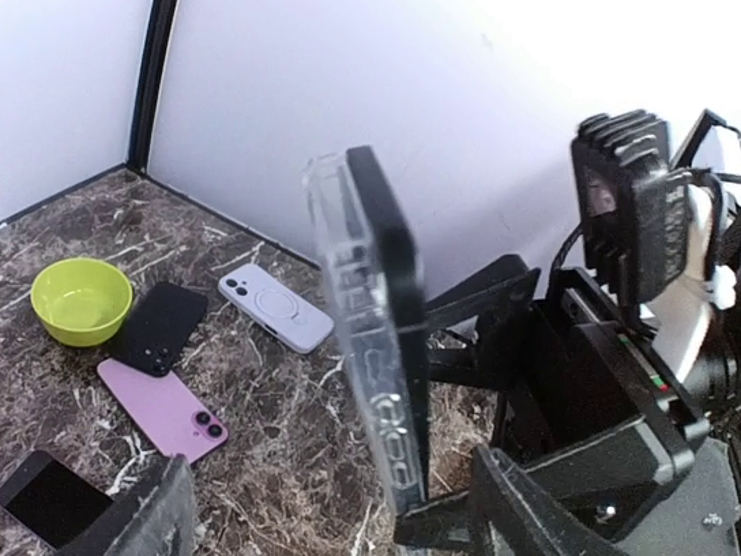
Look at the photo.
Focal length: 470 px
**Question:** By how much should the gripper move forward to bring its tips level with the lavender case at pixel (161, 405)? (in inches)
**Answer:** 10.0 in

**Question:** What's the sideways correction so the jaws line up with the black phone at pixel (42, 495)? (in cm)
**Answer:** 23.8 cm to the left

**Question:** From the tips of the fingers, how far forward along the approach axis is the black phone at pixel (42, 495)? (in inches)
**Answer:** 4.8 in

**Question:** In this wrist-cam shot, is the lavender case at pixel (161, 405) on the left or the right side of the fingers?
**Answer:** left

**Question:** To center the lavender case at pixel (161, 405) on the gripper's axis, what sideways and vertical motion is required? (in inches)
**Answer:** 6.4 in to the left and 9.6 in down

